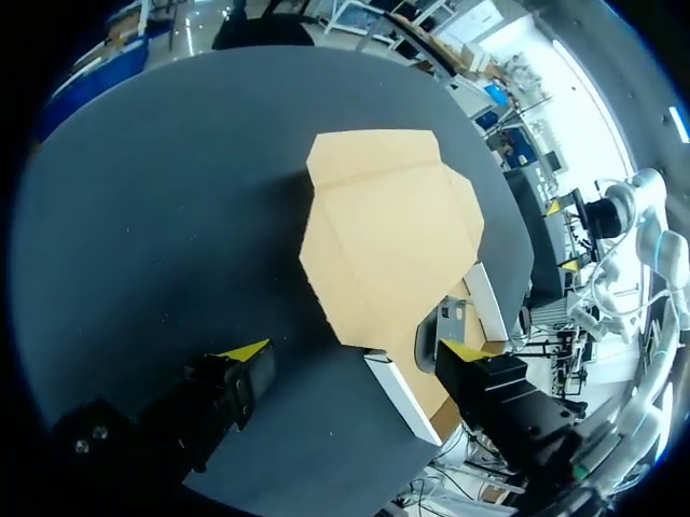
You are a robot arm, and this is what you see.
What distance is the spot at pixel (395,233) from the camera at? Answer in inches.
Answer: 7.7 inches
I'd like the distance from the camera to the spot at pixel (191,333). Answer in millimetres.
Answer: 139 millimetres
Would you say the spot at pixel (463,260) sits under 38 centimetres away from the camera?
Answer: yes
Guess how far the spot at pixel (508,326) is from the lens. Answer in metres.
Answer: 0.376 metres
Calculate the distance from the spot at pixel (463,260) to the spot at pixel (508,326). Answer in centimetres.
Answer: 25.3 centimetres
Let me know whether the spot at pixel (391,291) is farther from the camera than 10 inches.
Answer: no
